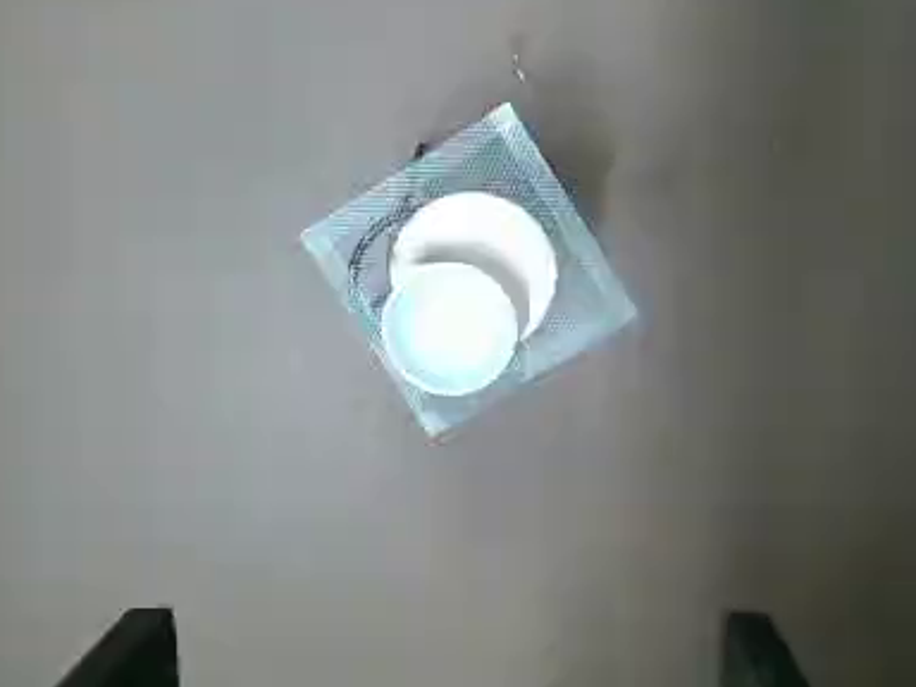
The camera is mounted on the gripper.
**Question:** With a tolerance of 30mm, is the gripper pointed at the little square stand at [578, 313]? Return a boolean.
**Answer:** false

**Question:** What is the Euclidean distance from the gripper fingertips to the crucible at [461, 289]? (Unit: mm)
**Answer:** 302mm

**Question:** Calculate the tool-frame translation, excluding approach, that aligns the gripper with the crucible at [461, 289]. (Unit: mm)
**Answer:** 18mm left, then 30mm up

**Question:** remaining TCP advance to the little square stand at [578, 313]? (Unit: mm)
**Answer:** 321mm

